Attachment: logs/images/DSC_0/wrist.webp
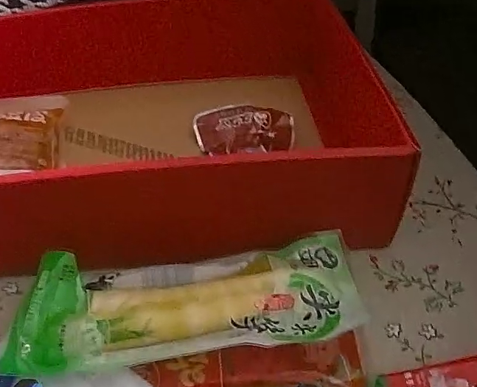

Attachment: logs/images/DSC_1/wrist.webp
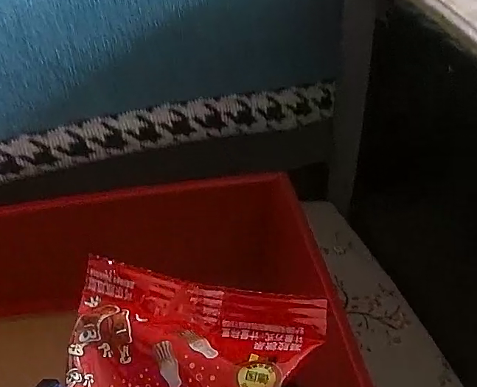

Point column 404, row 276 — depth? Depth: 293 millimeters.
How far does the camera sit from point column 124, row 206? Its depth is about 250 millimeters.
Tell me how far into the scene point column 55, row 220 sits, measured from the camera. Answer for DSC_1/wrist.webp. I'd say 245 millimeters.
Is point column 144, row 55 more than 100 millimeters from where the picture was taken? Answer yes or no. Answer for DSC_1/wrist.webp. Yes
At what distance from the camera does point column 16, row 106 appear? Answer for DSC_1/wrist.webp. Depth: 232 millimeters.
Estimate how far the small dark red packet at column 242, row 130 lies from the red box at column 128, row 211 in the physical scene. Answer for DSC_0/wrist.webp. Estimated: 113 millimeters.
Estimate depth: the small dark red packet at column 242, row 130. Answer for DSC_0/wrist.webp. It's 336 millimeters away.
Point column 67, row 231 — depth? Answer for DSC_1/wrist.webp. The depth is 250 millimeters.
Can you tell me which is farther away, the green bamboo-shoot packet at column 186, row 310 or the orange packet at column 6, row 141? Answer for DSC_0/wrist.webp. The orange packet sits farther back.
